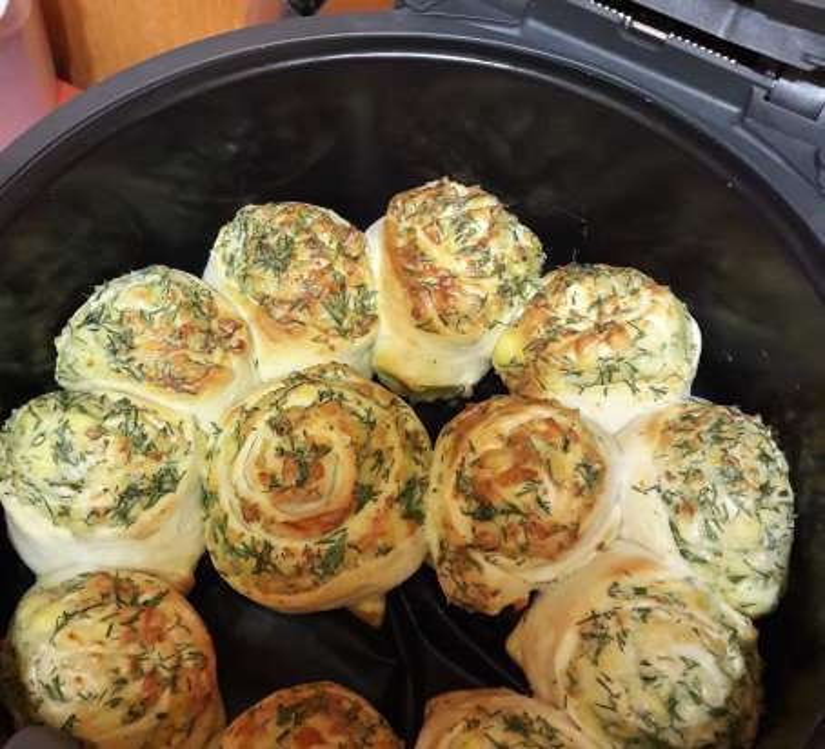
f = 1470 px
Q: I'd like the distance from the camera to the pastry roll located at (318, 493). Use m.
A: 0.391 metres
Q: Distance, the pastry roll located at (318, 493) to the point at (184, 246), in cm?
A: 10.2 centimetres
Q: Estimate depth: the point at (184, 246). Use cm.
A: 45.0 centimetres
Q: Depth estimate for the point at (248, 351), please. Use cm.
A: 42.3 centimetres
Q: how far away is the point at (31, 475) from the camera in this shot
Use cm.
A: 39.4 centimetres
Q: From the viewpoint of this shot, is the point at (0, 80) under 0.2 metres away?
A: no
